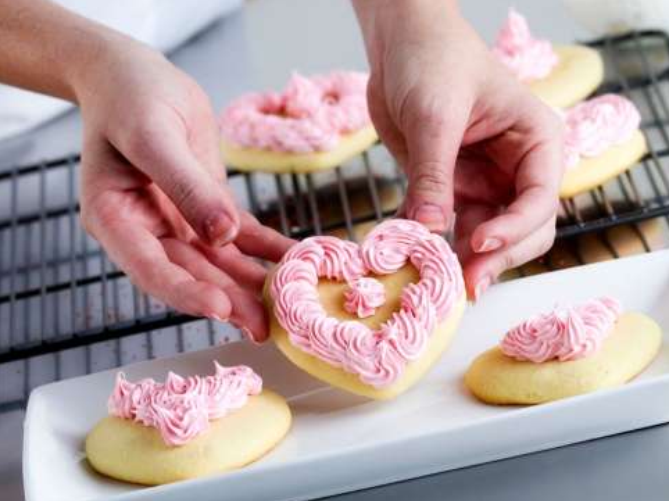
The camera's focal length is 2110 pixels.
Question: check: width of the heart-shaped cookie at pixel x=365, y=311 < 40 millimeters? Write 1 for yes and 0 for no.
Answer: 0

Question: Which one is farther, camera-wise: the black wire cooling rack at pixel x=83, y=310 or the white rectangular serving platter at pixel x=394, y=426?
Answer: The black wire cooling rack.

